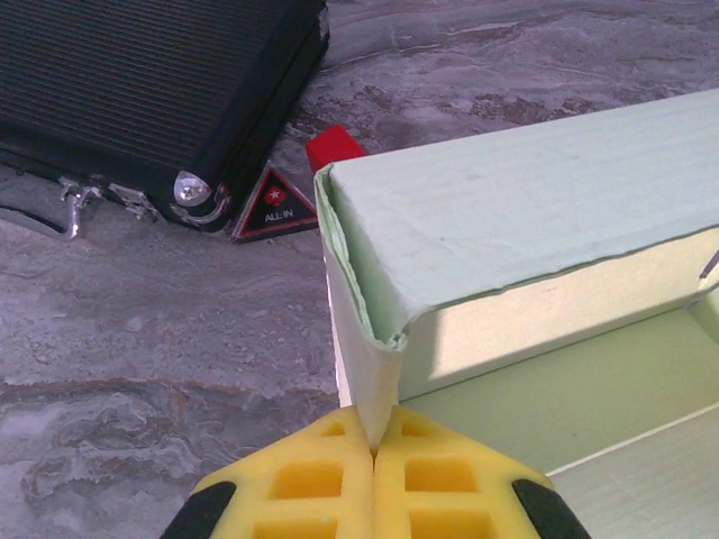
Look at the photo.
please estimate depth for the point at 297,285
Answer in inches.
Close to 11.8 inches.

How far is the point at 227,179 from me, looking through this camera? Answer in inches.
Approximately 11.1 inches.

How far does the camera sit from the point at 252,270? Answer in inches.
About 12.0 inches from the camera.

Based on this photo, what's the distance between the point at 227,179 and the point at 201,316? Answer in inches.
It's about 3.6 inches.

From this vantage point, how far off is the point at 679,362? Answer in inches.
It's about 6.5 inches away.

Looking at this photo, what's the depth of the point at 162,429? Answer in inches.
Depth: 10.5 inches.

In three-dimensional space, how far apart are the point at 679,362 and the point at 166,359? Answer in inches.
10.8 inches or so.

